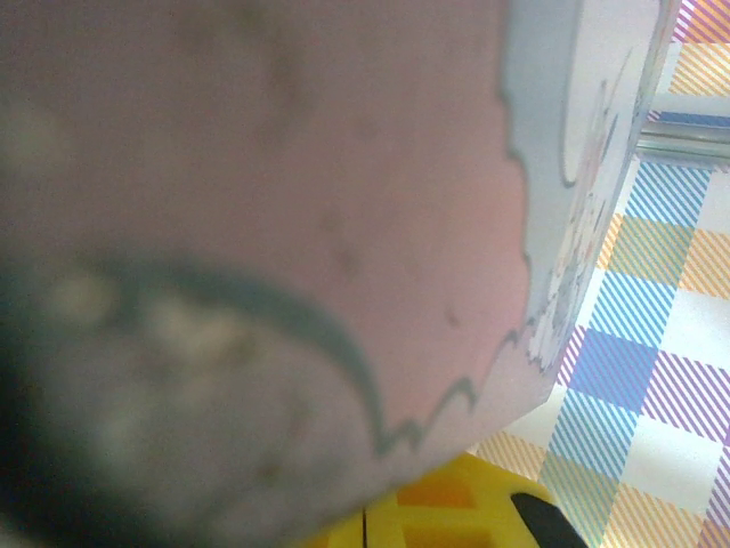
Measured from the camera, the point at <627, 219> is 65 centimetres away.
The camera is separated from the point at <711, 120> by 60 centimetres.
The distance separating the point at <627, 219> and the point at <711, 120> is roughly 16 centimetres.
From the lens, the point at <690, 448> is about 54 centimetres away.
